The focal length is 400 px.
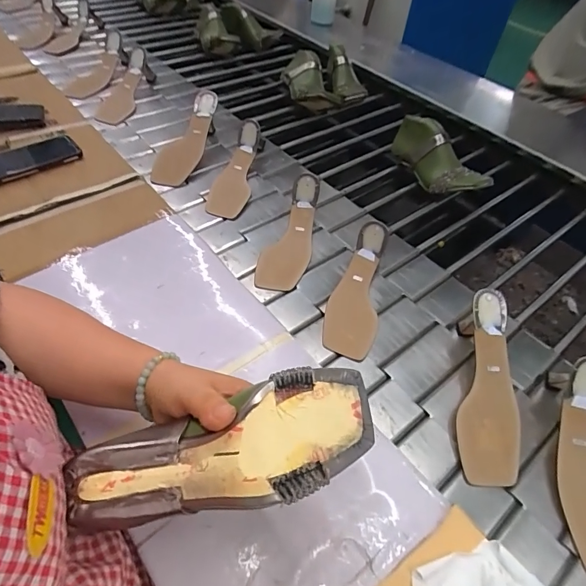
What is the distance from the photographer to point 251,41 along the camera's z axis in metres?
1.09

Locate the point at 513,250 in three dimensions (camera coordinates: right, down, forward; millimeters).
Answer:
(527, -103, 951)

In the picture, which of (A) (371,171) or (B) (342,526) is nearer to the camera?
(B) (342,526)

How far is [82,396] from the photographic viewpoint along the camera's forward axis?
351 mm

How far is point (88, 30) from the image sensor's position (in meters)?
1.14

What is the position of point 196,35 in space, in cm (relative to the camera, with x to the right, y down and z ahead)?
(-26.8, -71.9, 111.0)

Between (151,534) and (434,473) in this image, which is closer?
(151,534)

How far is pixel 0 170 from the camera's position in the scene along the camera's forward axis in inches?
25.83

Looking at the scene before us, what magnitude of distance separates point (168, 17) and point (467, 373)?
1.29 m

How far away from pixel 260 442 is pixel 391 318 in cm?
36.4

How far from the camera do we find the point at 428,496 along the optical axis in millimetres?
387

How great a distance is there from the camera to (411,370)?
1.726ft

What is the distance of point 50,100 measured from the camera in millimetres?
782

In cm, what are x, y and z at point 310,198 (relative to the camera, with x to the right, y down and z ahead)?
(3.0, -16.5, 69.4)

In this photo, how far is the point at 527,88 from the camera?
1.13m

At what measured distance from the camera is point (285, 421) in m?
0.27

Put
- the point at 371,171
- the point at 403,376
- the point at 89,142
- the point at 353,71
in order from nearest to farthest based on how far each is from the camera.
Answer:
the point at 403,376 < the point at 89,142 < the point at 371,171 < the point at 353,71

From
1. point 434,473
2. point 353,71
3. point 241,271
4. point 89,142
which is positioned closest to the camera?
point 434,473

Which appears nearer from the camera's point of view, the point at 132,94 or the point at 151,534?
the point at 151,534

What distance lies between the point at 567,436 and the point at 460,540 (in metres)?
0.21

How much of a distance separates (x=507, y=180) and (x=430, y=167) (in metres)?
0.24

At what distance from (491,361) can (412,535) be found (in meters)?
0.24
